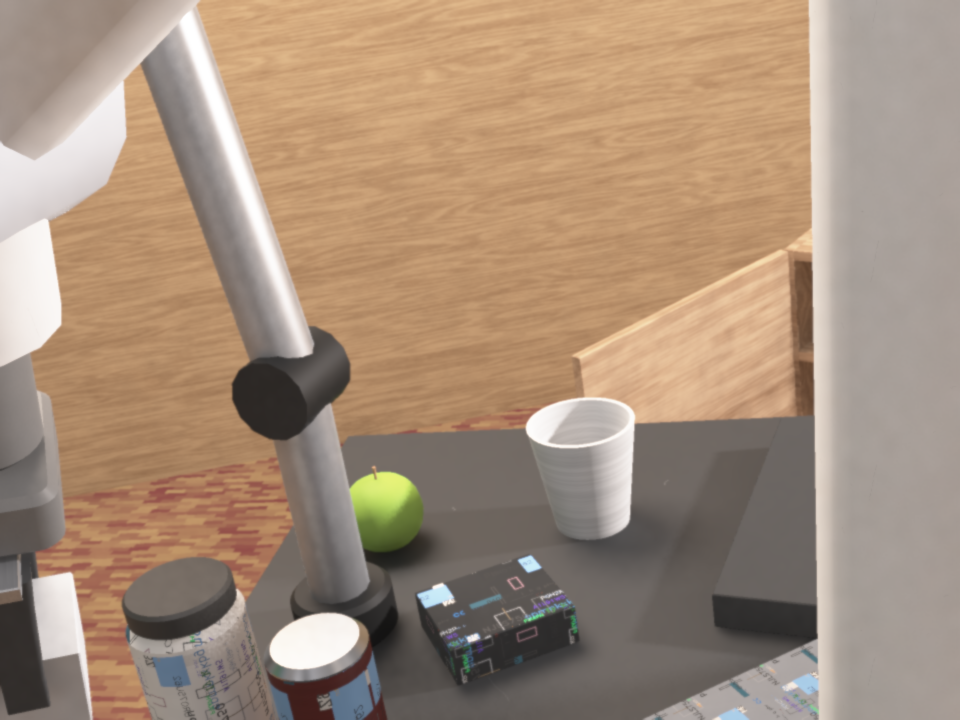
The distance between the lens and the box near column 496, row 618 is 78.4 cm.
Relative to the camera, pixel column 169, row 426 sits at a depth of 300.1 cm.
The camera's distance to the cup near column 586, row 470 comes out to 87.3 cm.
